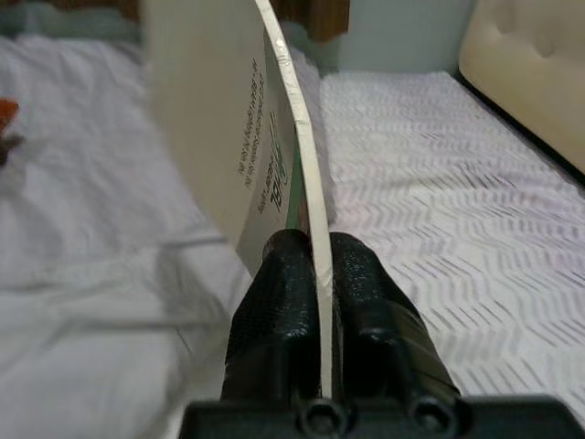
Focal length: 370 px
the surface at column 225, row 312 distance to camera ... 35.0 centimetres
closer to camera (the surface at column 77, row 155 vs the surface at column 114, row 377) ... the surface at column 114, row 377
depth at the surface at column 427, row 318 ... 40.8 centimetres
